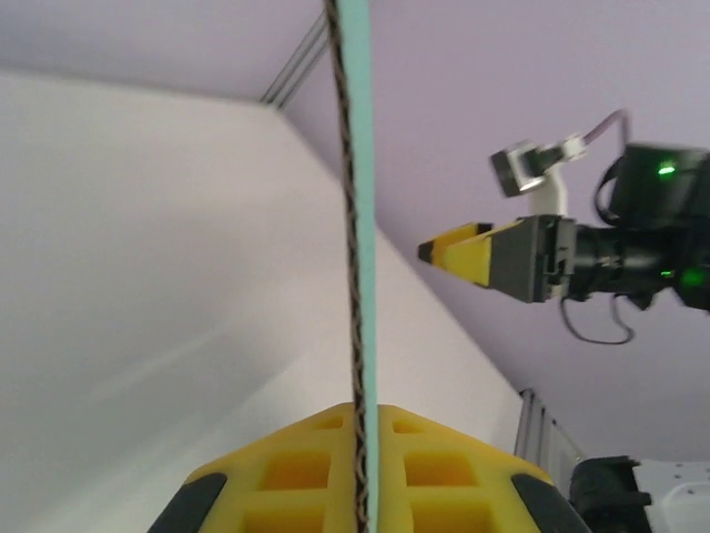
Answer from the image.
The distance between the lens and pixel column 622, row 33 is 595 millimetres.
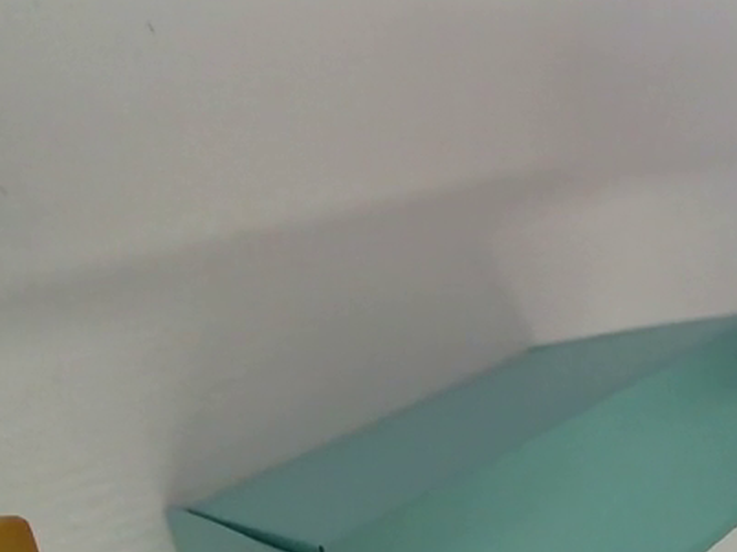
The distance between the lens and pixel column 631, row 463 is 158 millimetres.
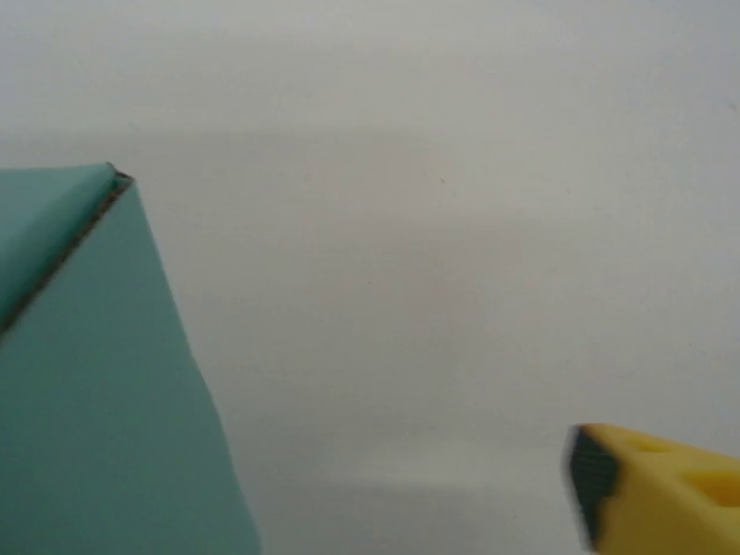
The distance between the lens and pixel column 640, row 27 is 263 millimetres.
